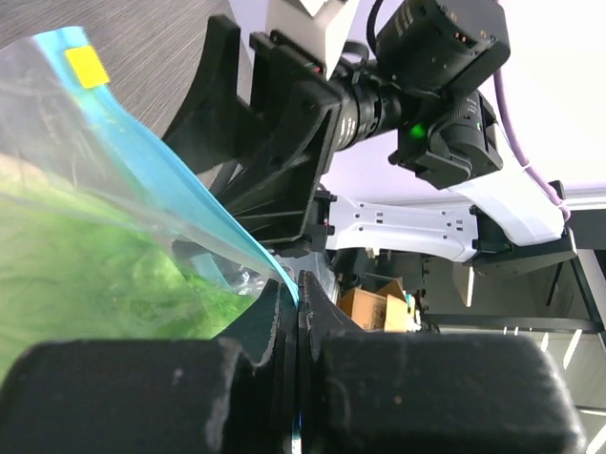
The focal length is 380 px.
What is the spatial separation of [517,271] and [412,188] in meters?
0.41

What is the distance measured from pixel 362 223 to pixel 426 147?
0.711 feet

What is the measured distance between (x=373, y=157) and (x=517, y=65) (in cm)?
30.8

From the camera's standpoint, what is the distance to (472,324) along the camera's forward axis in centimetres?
432.9

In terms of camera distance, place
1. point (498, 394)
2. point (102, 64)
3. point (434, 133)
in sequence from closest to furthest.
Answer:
point (498, 394) < point (434, 133) < point (102, 64)

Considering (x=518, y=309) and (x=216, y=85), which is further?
(x=518, y=309)

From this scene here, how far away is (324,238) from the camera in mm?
487

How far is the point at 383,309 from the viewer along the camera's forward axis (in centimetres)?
144.1

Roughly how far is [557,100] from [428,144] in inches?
18.96

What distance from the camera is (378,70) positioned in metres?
0.25

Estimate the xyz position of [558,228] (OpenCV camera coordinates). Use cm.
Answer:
(28.2, 0.2, 40.8)

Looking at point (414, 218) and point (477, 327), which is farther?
point (477, 327)

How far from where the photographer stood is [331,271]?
102.4cm

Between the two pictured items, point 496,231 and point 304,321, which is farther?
point 496,231

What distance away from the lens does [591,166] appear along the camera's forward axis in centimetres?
68.0

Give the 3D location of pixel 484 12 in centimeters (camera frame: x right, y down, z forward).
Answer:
(10.3, -12.1, 21.0)

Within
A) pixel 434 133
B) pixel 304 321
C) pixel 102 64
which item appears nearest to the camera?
pixel 304 321

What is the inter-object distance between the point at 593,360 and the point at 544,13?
521.5cm

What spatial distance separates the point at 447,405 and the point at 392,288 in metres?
1.58

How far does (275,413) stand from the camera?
0.06 meters

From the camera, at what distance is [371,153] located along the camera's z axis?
794mm

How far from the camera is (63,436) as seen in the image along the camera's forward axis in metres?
0.03

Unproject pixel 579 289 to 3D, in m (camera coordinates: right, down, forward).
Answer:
(3.310, 0.748, 4.424)
